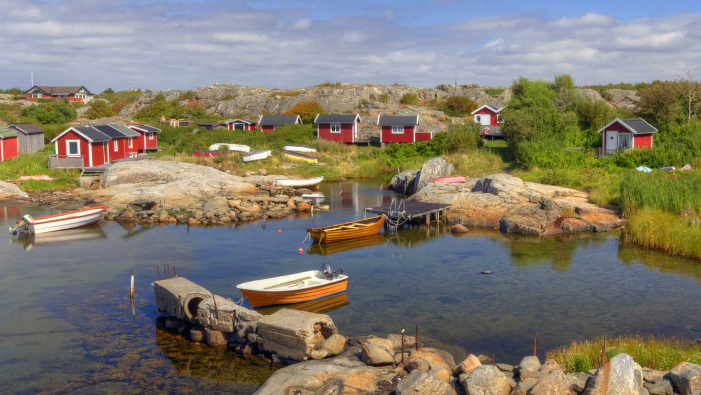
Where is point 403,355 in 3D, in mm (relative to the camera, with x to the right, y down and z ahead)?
(1342, 3986, 16511)

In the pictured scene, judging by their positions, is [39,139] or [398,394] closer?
[398,394]

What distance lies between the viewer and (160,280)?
25.1 metres

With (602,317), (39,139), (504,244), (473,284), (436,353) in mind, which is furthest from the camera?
(39,139)

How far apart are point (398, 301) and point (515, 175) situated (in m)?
31.7

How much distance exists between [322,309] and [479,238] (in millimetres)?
16215

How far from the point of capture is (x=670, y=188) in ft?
118

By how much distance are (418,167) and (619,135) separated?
19.2 m

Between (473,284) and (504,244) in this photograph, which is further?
(504,244)

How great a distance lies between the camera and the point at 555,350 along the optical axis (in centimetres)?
1820

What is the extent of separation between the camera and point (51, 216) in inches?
1531

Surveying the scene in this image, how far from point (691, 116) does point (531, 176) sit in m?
23.8

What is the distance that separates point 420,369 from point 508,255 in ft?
57.7

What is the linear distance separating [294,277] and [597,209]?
22.5 metres

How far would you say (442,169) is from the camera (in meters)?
54.9

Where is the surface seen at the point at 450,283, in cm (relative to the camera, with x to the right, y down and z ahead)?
(410, 350, 2687)

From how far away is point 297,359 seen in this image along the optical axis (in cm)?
1814

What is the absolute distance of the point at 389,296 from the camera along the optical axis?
82.1 ft

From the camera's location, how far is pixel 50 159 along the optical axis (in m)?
60.4

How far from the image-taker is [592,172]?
164 ft

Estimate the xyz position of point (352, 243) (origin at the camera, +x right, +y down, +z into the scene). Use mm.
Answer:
(122, 2547, 36507)

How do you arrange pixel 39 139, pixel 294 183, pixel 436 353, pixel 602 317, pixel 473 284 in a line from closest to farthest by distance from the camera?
pixel 436 353 < pixel 602 317 < pixel 473 284 < pixel 294 183 < pixel 39 139

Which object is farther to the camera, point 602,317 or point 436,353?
point 602,317
